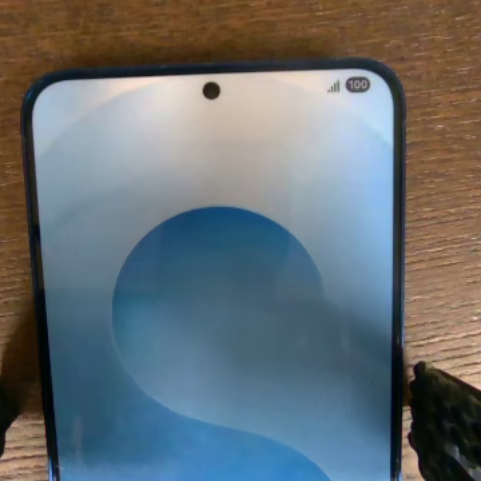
(1) How much should the end effector move right or left, up or down, and forward or back to get to the phone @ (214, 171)? I need it in centimetres. Roughly is fine. Return JSON. Count right and down and forward as positive.
Solution: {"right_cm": 0, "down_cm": -5, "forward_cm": 1}
